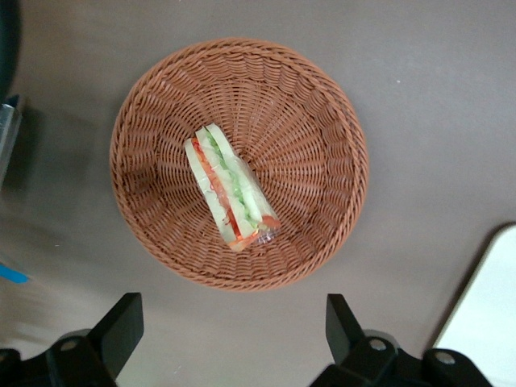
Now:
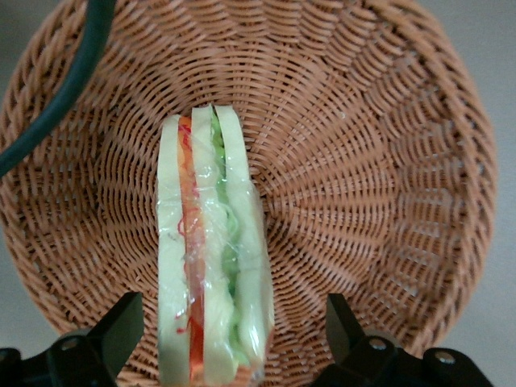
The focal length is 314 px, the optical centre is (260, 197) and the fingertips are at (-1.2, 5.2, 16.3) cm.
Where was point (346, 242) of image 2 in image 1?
[302, 188]
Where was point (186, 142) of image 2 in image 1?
[199, 149]
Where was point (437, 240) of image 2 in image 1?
[344, 183]
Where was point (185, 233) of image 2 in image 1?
[214, 188]
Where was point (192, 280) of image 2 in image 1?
[224, 204]
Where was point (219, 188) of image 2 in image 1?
[222, 164]
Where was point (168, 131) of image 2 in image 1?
[188, 148]
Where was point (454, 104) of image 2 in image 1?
[340, 114]
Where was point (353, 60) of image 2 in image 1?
[293, 89]
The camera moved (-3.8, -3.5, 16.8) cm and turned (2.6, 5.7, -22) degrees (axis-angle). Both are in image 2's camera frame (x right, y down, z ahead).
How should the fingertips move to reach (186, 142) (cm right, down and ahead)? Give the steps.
Match in image 1: (199, 149)
Lens distortion: small
Without the rotation = (199, 149) rotated by (-2.6, -5.7, 22) degrees = (187, 137)
Parallax in y = 137 - 142 = -5 px, too small to triangulate
Estimated depth ≈ 17.4 cm
Right of the camera = (x - centre x) · depth / focal length = (186 - 260) · 17.4 / 314 = -4.1 cm
Down from the camera = (y - centre y) · depth / focal length = (142 - 197) · 17.4 / 314 = -3.0 cm
From the fingertips = (right, down, depth) - fingertips = (-4.1, -3.0, 17.4) - (-1.2, 5.2, 16.3) = (-2.9, -8.2, 1.1) cm
Between the fingers? no
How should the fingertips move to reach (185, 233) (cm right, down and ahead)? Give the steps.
Match in image 1: (214, 188)
Lens distortion: small
Without the rotation = (214, 188) rotated by (-2.6, -5.7, 22) degrees = (187, 179)
Parallax in y = 179 - 233 = -54 px
Pixels from centre = 179 - 197 = -18 px
Depth = (focal length · move down - pixels from centre · move ahead) / parallax = (314 · (-3.5) - (-18) · 16.8) / (-54) = (-1099 - (-302.4)) / (-54) = -796.6 / (-54) = 14.8 cm
Right of the camera = (x - centre x) · depth / focal length = (185 - 260) · 14.8 / 314 = -3.5 cm
Down from the camera = (y - centre y) · depth / focal length = (233 - 197) · 14.8 / 314 = 1.7 cm
From the fingertips = (right, down, depth) - fingertips = (-3.5, 1.7, 14.8) - (-1.2, 5.2, 16.3) = (-2.3, -3.5, -1.5) cm
Between the fingers? no
